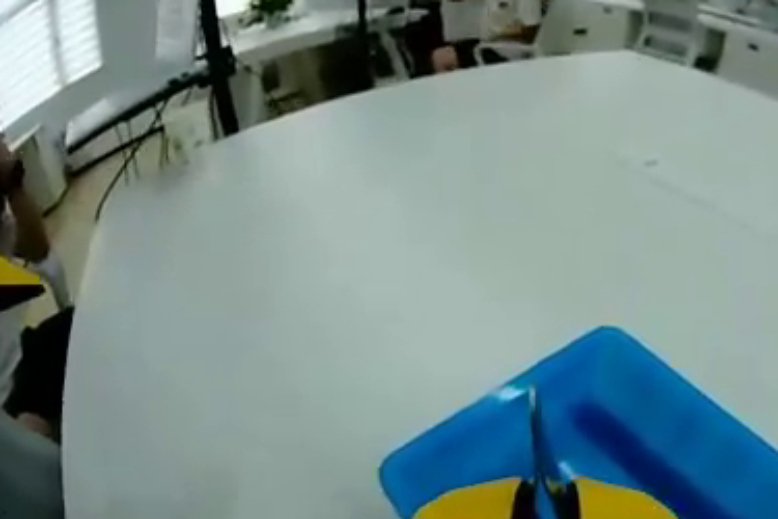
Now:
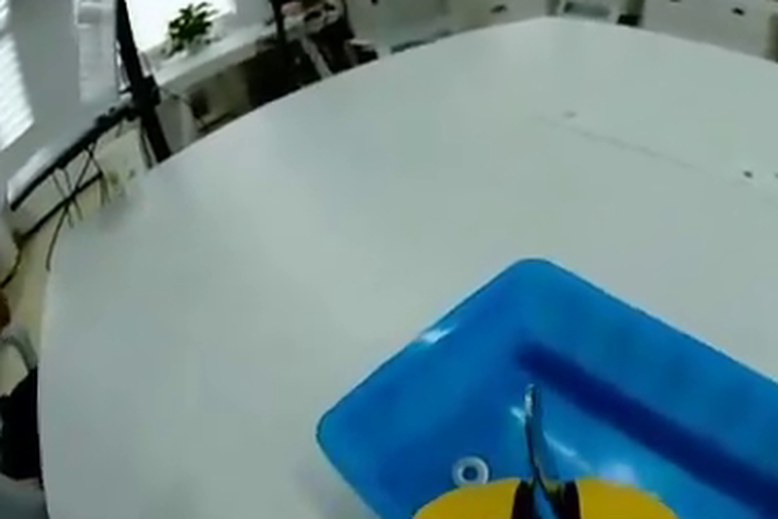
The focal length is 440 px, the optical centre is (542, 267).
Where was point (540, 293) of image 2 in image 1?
[613, 362]
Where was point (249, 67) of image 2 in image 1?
[326, 51]
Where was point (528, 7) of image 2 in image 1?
[609, 34]
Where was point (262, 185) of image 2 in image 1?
[331, 184]
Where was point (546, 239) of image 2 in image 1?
[608, 292]
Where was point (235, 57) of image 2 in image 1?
[313, 38]
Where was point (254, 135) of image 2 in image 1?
[326, 127]
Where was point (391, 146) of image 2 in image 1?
[467, 167]
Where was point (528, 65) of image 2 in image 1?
[609, 102]
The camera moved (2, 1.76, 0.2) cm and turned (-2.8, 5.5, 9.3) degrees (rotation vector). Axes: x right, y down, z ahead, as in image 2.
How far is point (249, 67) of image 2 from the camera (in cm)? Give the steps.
Same point in image 1: (326, 51)
Lens distortion: too large to triangulate
Estimated depth ≈ 198.7 cm
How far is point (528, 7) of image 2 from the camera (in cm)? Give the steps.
Same point in image 1: (609, 34)
Lens distortion: too large to triangulate
Estimated depth ≈ 281.2 cm
